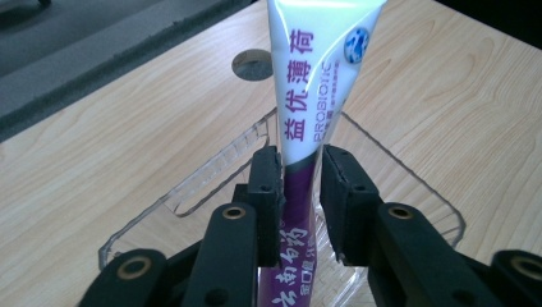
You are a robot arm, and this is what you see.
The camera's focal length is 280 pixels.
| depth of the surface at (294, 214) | 9.4 cm |
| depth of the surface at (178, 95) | 27.9 cm |
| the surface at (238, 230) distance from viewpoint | 6.4 cm |
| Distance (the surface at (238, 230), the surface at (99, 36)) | 150.1 cm |
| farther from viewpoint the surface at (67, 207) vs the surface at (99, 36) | the surface at (99, 36) |
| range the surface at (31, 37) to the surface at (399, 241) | 170.3 cm |
